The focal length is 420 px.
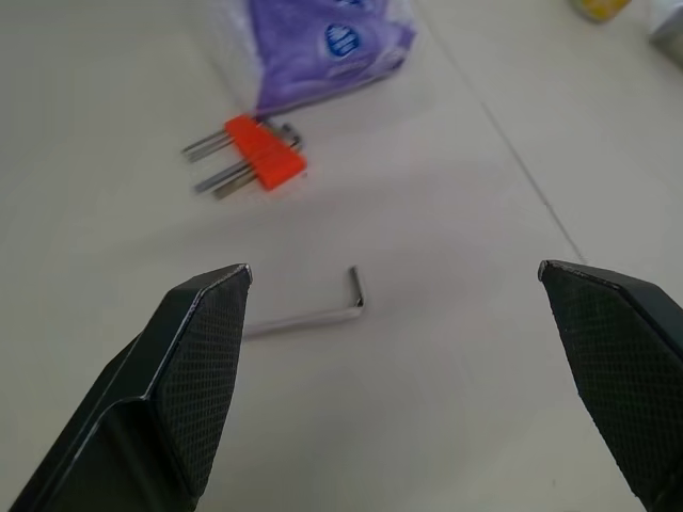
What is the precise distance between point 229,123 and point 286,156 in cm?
3.7

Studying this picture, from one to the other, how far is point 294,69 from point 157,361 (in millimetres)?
212

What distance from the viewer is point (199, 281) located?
0.284ft

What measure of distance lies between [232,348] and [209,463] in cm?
2.3

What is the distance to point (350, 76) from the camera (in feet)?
0.889

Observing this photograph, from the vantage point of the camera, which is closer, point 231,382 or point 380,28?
point 231,382

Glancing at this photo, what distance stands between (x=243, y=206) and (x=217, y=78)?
8.6cm

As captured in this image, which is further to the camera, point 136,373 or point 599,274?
point 599,274

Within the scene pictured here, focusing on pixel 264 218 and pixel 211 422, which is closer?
pixel 211 422

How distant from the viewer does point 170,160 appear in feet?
0.728

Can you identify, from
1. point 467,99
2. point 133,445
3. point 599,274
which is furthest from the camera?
point 467,99

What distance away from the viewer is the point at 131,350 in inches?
2.54

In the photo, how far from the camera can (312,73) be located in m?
0.247

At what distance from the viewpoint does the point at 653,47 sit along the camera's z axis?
469mm

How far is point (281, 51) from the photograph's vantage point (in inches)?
9.16

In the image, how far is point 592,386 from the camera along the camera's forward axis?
8.2 cm

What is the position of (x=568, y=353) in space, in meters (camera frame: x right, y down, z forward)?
(0.051, 0.023, 0.093)

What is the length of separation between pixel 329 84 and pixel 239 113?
0.059 meters

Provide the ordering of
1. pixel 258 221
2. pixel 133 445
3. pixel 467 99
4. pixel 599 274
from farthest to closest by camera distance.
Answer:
pixel 467 99 > pixel 258 221 > pixel 599 274 > pixel 133 445

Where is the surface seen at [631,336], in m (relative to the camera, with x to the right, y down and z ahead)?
(0.048, 0.014, 0.070)

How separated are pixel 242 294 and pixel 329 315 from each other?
11.6cm

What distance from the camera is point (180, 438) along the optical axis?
0.064 metres

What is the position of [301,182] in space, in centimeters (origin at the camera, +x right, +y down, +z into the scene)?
(-2.1, -4.0, 24.4)
